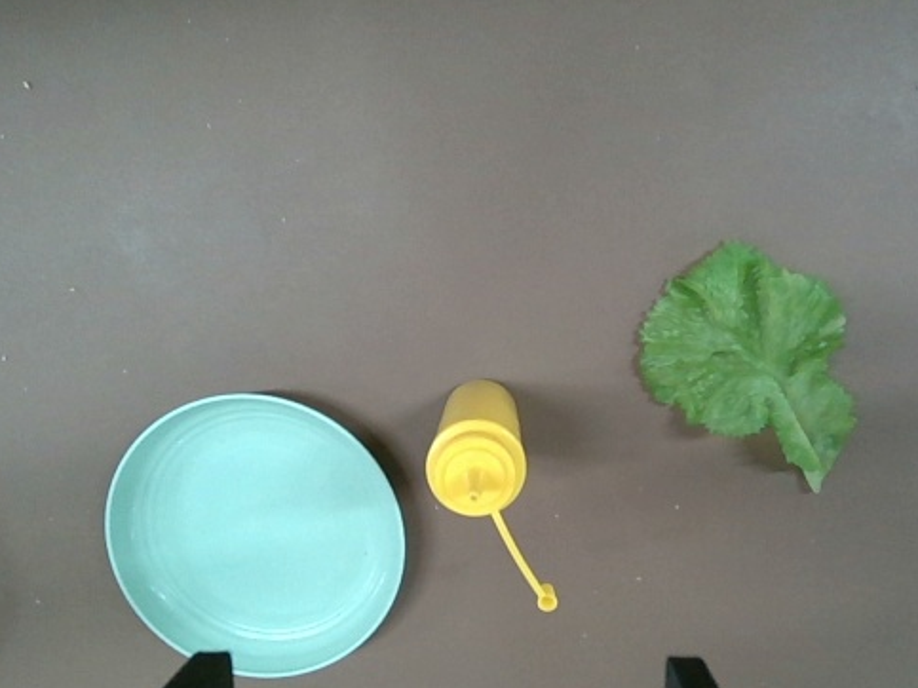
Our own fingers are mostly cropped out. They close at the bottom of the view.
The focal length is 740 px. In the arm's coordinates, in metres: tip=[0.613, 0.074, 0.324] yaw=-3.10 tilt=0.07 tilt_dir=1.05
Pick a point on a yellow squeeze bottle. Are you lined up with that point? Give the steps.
Yellow squeeze bottle: pixel (476, 455)
Going straight down, the gripper lands at: (491, 470)
Offset right in the image ≈ -0.007 m
Offset up in the image ≈ 0.007 m
Image right, in the arm's axes = (cos(yaw), sin(yaw)) = (cos(-3.10), sin(-3.10)) = (-0.999, -0.042)
Image up, in the arm's axes = (-sin(yaw), cos(yaw)) = (0.042, -0.999)
Move = offset right * image right + offset up * image up = -0.007 * (-0.999, -0.042) + 0.007 * (0.042, -0.999) = (0.007, -0.007) m
Goal = tip + move = (0.613, 0.074) + (0.007, -0.007) = (0.620, 0.067) m
Length of the move = sqrt(0.007^2 + (-0.007)^2) = 0.010 m
Lined up (within 0.02 m)? 0.010 < 0.02, so yes
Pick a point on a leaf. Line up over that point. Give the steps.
Leaf: pixel (742, 335)
Going straight down, the gripper lands at: (491, 470)
Offset right in the image ≈ 0.152 m
Offset up in the image ≈ 0.050 m
Image right, in the arm's axes = (cos(yaw), sin(yaw)) = (cos(-3.10), sin(-3.10)) = (-0.999, -0.042)
Image up, in the arm's axes = (-sin(yaw), cos(yaw)) = (0.042, -0.999)
Move = offset right * image right + offset up * image up = 0.152 * (-0.999, -0.042) + 0.050 * (0.042, -0.999) = (-0.150, -0.056) m
Goal = tip + move = (0.613, 0.074) + (-0.150, -0.056) = (0.463, 0.018) m
Length of the move = sqrt((-0.150)^2 + (-0.056)^2) = 0.160 m
Lined up before the move (within 0.02 m)? 0.160 >= 0.02, so no
